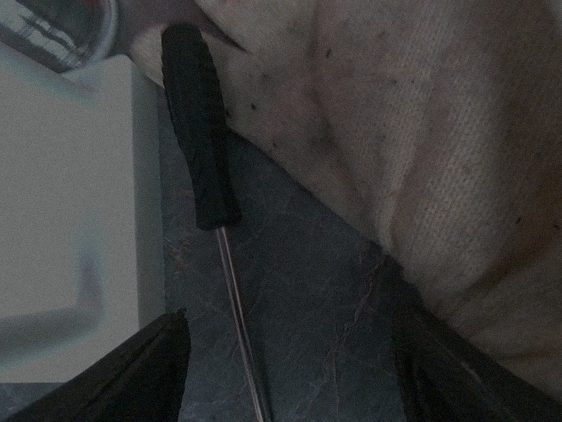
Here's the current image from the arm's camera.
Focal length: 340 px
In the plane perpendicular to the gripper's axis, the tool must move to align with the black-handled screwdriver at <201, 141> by 27 mm left and 42 mm up.
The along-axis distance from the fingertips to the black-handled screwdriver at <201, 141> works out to 39 mm.
